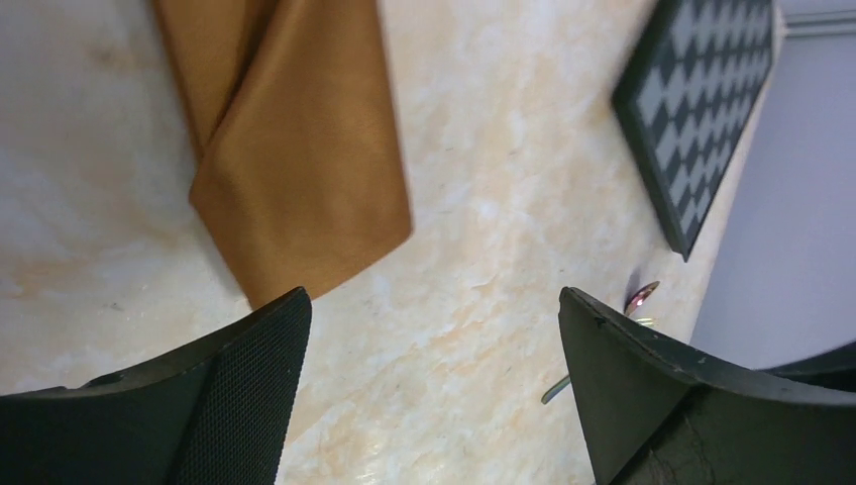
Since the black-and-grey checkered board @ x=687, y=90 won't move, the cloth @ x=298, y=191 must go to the right in the image to meet it.
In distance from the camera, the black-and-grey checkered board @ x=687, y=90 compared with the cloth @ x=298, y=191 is farther.
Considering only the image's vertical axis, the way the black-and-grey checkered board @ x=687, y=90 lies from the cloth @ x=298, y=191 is up.
